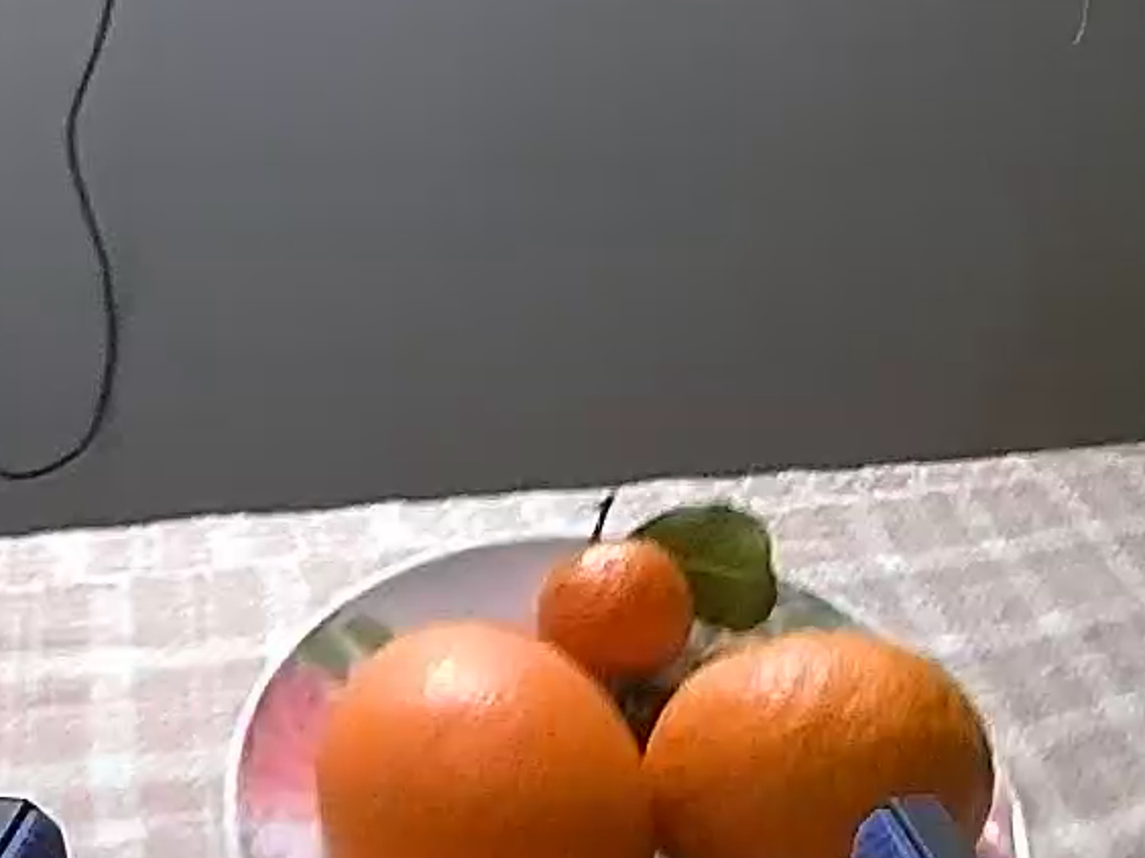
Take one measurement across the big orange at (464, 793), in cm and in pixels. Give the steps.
True size ≈ 6.2 cm
Opposite edges: (324, 833), (636, 746)
Size in the image = √((636 − 324)² + (833 − 746)²) = 324 px
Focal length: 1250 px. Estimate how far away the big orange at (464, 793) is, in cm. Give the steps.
Depth = focal length × true size ÷ size in the image = 1250 × 6.2 ÷ 324 = 23.9 cm
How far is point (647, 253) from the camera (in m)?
0.690
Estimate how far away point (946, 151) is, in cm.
70.1
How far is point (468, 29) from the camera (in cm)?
58.5
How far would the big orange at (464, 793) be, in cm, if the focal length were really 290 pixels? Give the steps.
Depth = focal length × true size ÷ size in the image = 290 × 6.2 ÷ 324 = 5.5 cm
